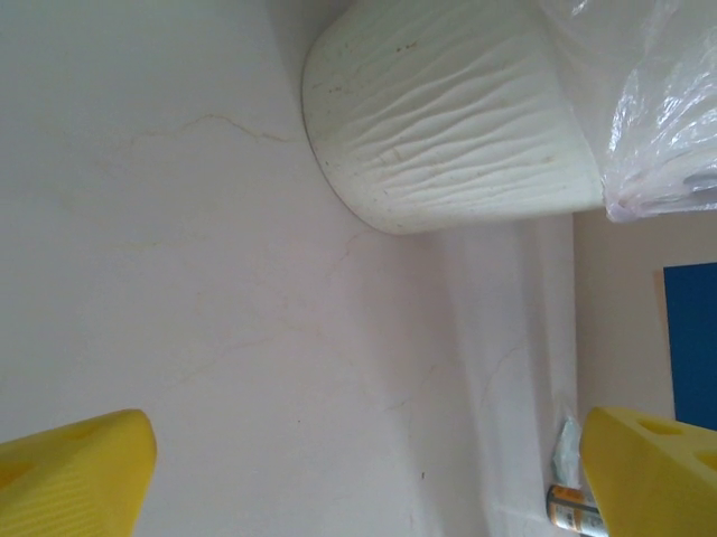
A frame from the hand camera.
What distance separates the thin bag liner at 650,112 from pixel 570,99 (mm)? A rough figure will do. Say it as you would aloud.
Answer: Thirty-five millimetres.
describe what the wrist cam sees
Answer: A sideways view of a pale veined surface with a white ridged container holding a clear plastic bag, yellow gripper fingers at the edges, and a small can-like item and a blue panel off to the right.
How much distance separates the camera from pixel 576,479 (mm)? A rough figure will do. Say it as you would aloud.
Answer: Six hundred seventy millimetres.
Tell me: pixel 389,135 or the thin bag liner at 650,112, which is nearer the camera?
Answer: The thin bag liner at 650,112.
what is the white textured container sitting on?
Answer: a pale, marble-look surface with faint veins
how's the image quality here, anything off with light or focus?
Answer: Dim and a bit soft with a slight colour cast, but the main objects are still clear.
